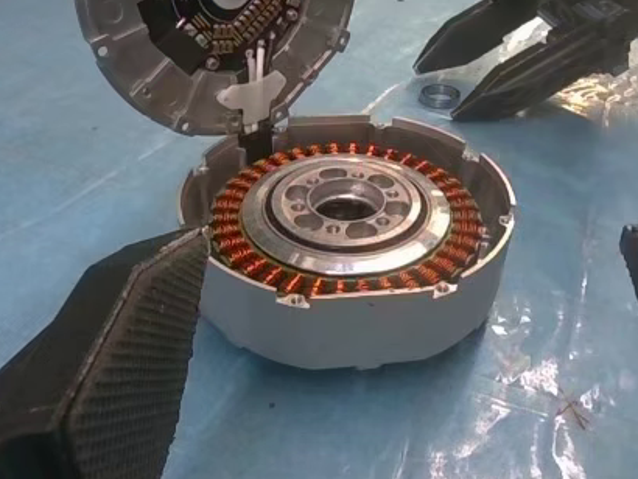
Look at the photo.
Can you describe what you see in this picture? An opened electric motor with a ring of coils around a metal centre sits on a blue sheet, with its cover raised behind it and black gripper fingers around it.
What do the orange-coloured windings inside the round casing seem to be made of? They seem to be made of copper wire.
Quick one: the spot at pixel (539,397) or the spot at pixel (106,454), which is farther out from the camera? For the spot at pixel (106,454) versus the spot at pixel (539,397), the deeper object is the spot at pixel (539,397).
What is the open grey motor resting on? It is resting on a light blue sheet covering the work surface.
Report the depth value at the motor housing at pixel (347,244). The camera is separated from the motor housing at pixel (347,244) by 6.6 in.
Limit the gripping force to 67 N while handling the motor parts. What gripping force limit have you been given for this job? 67 N
What's the spatial distance between the spot at pixel (338,318) and the motor housing at pixel (347,244)? Taking depth into account, the spot at pixel (338,318) and the motor housing at pixel (347,244) are 1.0 in apart.
What's the depth of the spot at pixel (179,268) in this frame? The spot at pixel (179,268) is at a depth of 3.5 in.
